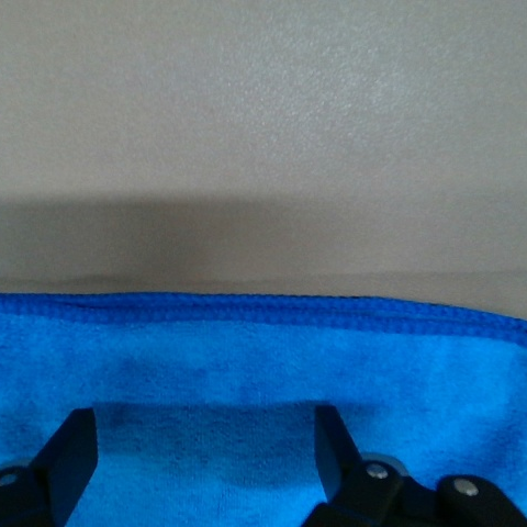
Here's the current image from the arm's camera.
Operator: What distance is the blue cloth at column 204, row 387 from the robot's fingertips? Answer in a sentence.
Robot: That's about 0.024 metres.
